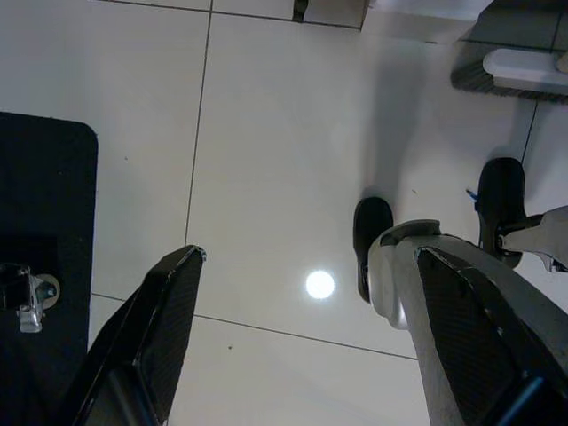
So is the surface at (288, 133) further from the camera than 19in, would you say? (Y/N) Y
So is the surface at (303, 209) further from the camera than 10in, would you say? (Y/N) Y
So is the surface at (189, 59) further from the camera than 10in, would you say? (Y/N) Y
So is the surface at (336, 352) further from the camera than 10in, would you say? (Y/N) Y
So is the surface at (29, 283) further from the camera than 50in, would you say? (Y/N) N
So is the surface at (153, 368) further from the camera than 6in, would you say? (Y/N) N
